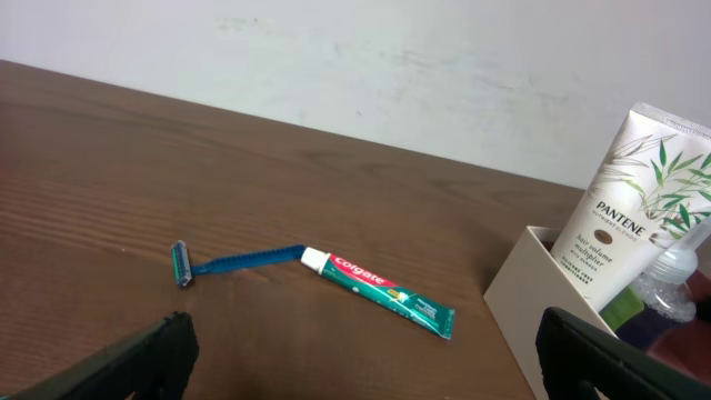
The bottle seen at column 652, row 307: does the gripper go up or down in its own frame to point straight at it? Shift down.
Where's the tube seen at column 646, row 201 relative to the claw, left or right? The tube seen at column 646, row 201? right.
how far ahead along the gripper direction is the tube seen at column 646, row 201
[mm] 140 mm along the approach axis.
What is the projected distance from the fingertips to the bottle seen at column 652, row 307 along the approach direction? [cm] 12.7 cm ahead.
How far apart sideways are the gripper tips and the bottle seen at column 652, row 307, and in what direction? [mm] Close to 212 mm right.
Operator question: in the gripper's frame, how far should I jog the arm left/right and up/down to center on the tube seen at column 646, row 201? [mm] Move 189 mm right and 31 mm down.
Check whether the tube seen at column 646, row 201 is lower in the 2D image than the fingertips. No.
